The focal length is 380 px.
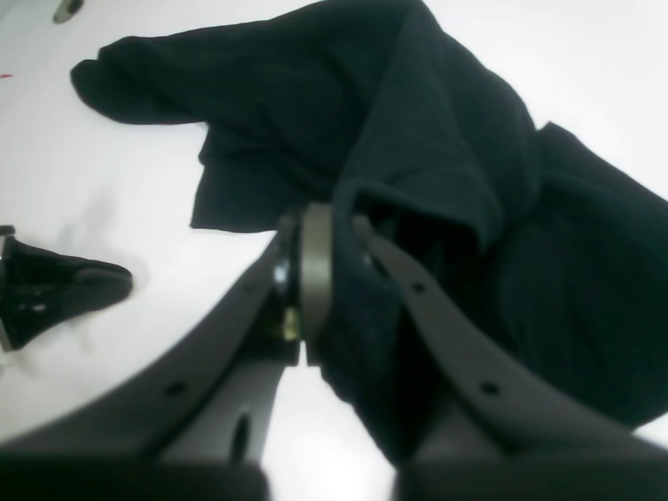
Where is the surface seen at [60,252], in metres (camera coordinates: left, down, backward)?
(0.303, 0.002, -0.423)

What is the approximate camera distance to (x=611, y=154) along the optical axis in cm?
28.1

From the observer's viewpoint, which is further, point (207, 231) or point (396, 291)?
point (207, 231)

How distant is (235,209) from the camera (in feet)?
1.14

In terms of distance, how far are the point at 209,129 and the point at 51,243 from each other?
226 millimetres

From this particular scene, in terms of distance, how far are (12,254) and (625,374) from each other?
0.44 meters

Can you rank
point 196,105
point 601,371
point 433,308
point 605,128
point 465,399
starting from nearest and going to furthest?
point 465,399 → point 433,308 → point 601,371 → point 605,128 → point 196,105

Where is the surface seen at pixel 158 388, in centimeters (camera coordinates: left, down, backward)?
(2.6, 2.1, -5.7)

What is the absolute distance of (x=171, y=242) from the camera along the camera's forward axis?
0.38 m

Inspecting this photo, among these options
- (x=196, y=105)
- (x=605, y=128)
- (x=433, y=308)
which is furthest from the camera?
(x=196, y=105)

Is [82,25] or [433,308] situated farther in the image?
[82,25]

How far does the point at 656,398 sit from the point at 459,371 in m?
0.20

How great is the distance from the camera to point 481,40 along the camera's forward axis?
1.193 feet

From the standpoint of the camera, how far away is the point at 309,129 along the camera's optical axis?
0.35m

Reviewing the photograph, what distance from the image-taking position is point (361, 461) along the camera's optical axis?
0.819 ft

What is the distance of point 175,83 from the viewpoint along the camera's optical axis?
41.7cm

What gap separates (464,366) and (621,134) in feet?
1.04

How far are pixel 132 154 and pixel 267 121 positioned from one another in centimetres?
19.9

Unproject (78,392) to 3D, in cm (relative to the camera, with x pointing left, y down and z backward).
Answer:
(22.9, 12.7, -34.2)

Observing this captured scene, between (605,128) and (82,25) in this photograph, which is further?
(82,25)

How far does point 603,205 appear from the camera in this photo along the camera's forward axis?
228 millimetres

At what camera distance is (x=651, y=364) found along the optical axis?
0.20 metres

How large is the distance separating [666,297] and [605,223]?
5.0 centimetres
